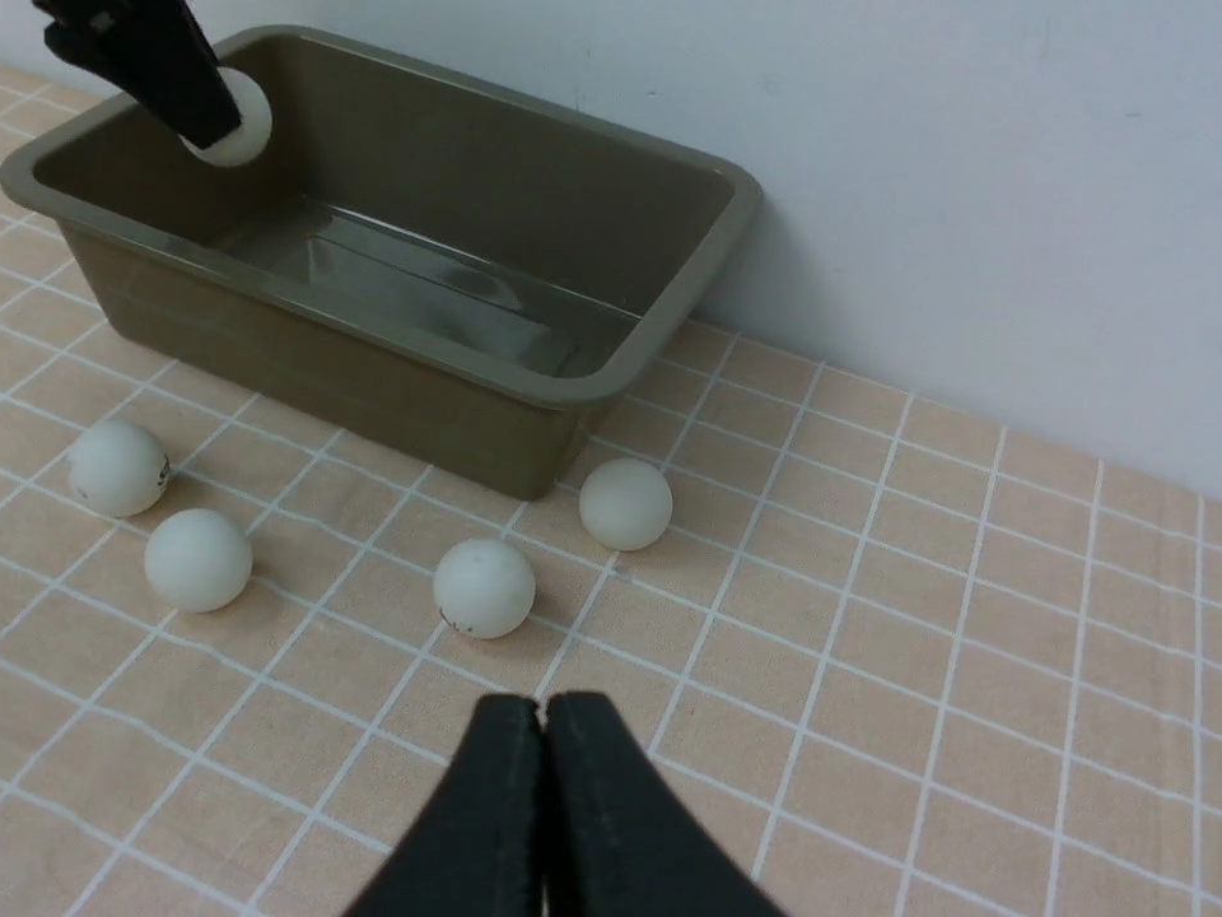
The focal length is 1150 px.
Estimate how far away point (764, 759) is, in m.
0.430
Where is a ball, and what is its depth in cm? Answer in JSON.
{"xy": [484, 571], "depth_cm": 43.8}
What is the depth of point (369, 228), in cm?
67.2
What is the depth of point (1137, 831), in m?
0.422
